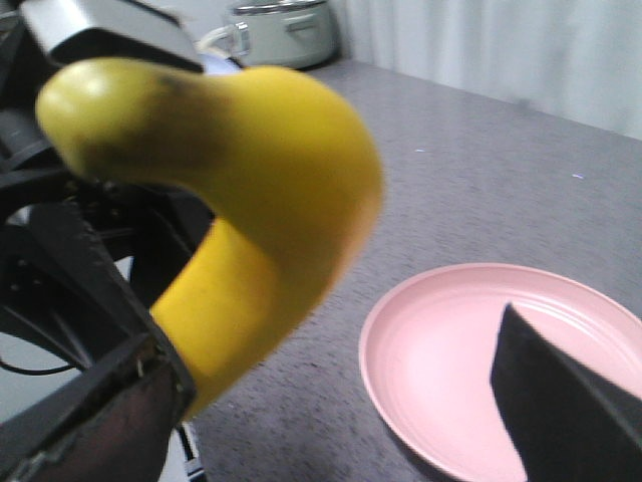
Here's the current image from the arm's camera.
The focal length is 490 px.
Could the gripper sweep through the whole left half of the photo and hit the part of the plate @ x=428, y=333? no
With the gripper at the image centre, which of its sides is less likely to bump the plate @ x=428, y=333, left or right? left
